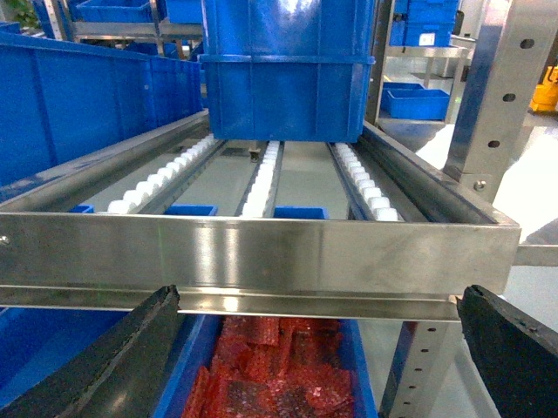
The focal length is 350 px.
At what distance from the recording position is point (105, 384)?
65 millimetres

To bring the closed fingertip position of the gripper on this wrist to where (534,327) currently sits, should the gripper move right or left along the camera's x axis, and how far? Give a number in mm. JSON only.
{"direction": "right", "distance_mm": 77}

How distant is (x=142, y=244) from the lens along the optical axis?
0.964ft

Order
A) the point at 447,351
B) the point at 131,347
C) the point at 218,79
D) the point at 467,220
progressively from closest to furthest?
the point at 131,347
the point at 467,220
the point at 447,351
the point at 218,79

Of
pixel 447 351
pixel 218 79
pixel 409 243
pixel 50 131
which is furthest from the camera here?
pixel 218 79

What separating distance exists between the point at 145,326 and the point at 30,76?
1.550ft

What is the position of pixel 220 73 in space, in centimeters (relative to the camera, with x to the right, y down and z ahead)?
(-12.7, -28.7, 69.7)

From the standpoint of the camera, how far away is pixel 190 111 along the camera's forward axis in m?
1.017

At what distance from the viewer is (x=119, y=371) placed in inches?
2.72

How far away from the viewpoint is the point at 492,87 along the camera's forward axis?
0.339 meters

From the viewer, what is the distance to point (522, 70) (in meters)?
0.330

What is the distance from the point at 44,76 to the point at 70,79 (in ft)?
0.179

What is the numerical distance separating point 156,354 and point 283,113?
68.4 cm

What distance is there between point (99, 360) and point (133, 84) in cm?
72.6

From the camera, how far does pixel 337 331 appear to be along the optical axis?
0.857 m

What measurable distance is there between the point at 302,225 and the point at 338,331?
64.7 cm

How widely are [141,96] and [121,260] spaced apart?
1.766ft

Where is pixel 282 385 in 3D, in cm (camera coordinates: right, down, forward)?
(-0.4, 32.9, 68.2)

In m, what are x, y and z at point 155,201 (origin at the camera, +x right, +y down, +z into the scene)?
(-0.160, -0.019, 0.438)

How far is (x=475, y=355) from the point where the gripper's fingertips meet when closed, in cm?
6.8

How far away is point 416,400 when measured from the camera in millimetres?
617

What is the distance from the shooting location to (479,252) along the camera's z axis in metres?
0.285

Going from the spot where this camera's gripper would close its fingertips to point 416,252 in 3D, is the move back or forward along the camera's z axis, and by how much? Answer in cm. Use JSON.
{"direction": "forward", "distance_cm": 18.6}

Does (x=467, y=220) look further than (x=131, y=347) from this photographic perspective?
Yes

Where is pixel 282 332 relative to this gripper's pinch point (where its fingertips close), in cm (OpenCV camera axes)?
(-1.4, 25.4, 73.8)

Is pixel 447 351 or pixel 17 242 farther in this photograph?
pixel 447 351

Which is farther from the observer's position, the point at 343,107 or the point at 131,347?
the point at 343,107
